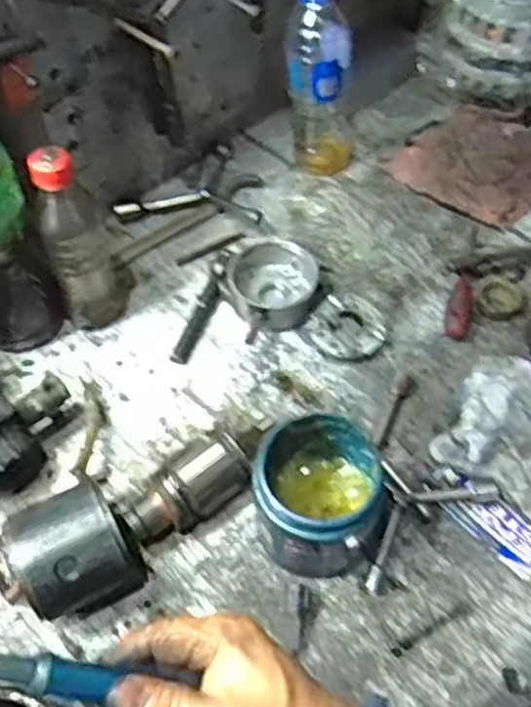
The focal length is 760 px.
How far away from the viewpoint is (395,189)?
0.82 metres

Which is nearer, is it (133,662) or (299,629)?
(133,662)

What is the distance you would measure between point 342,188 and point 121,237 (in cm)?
24.5

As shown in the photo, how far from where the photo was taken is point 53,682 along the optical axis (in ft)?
1.22

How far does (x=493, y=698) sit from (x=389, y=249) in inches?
16.62

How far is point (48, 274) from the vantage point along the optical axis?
2.167 feet

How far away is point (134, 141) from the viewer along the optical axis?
75.1 cm

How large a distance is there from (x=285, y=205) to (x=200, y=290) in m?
0.15

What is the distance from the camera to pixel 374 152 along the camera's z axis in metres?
0.85

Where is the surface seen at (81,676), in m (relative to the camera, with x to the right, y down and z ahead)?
(-0.090, 0.158, 0.377)

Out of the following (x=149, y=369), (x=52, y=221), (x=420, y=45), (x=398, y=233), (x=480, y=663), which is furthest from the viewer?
(x=420, y=45)

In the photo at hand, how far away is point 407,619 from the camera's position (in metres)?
0.57

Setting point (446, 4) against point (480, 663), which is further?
point (446, 4)

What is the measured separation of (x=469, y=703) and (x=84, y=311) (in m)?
0.44

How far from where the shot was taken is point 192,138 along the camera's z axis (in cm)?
80.9

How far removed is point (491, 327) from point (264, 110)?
1.222 feet

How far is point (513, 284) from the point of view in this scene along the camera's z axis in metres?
0.72

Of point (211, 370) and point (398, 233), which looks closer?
point (211, 370)

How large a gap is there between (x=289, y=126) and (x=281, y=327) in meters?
0.28

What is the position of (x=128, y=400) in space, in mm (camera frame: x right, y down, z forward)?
(-121, 42, 671)

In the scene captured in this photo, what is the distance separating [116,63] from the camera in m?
0.67

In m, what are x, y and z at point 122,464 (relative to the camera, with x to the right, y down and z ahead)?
(-0.120, 0.093, 0.638)

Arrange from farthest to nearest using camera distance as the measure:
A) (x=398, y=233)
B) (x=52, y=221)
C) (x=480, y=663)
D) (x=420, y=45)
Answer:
(x=420, y=45), (x=398, y=233), (x=52, y=221), (x=480, y=663)
